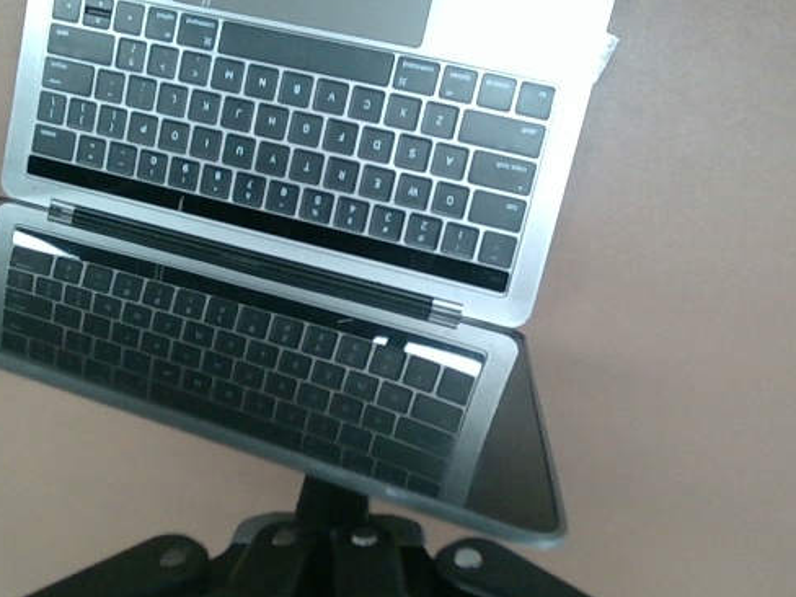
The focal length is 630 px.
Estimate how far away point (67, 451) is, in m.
0.37
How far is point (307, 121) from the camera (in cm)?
32.4
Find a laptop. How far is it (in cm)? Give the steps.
Position in the image: (304, 85)
Edge pixels: (13, 99), (567, 180)
Span in the image = sqrt((567 - 13)**2 + (180 - 99)**2) = 560 px
Physical span ~ 30.6 cm
Distance from the camera = focal length * physical span / span in the image = 630 * 30.6 / 560 = 34.4 cm
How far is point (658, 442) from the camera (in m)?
0.32
